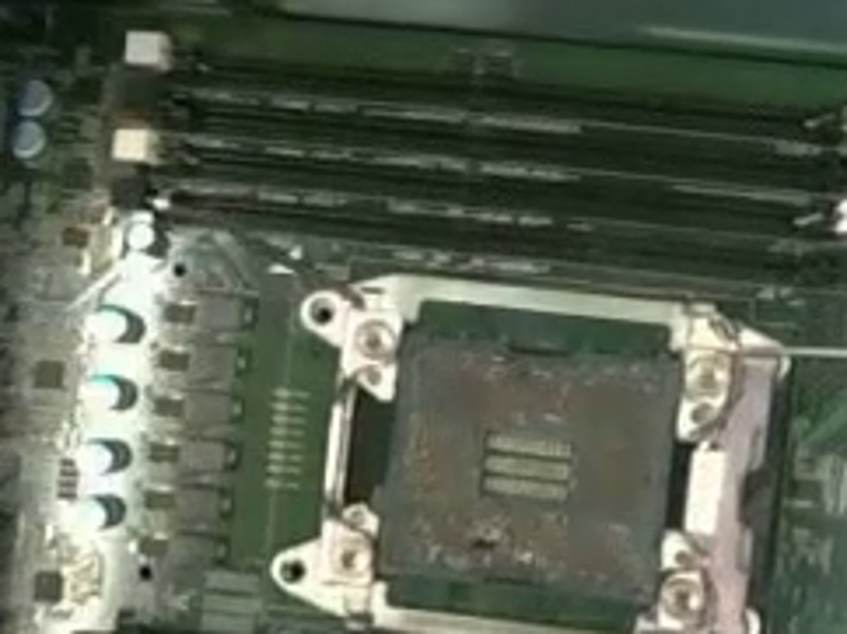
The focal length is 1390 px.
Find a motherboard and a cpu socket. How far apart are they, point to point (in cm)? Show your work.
Motherboard: at (236, 376), depth ≈ 30.1 cm
Cpu socket: at (547, 453), depth ≈ 29.3 cm
Gap in the image plane ≈ 6.8 cm
Depth gap = 30.1 − 29.3 = 0.8 cm
Distance = √(gap in the image plane² + depth gap²) = √(6.8² + 0.8²) = 6.8 cm
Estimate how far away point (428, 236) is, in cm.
29.7
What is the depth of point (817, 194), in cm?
28.8
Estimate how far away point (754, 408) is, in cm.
28.3
